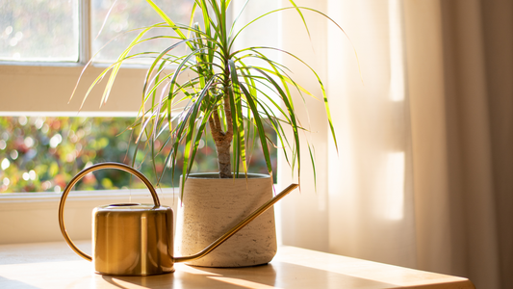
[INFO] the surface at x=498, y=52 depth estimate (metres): 1.50
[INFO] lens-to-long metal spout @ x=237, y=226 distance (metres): 1.08
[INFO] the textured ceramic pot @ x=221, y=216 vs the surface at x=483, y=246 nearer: textured ceramic pot @ x=221, y=216
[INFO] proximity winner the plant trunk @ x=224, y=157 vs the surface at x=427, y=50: plant trunk @ x=224, y=157
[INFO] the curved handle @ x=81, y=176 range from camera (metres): 1.09
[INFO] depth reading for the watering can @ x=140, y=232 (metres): 1.05
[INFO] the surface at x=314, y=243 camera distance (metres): 1.38
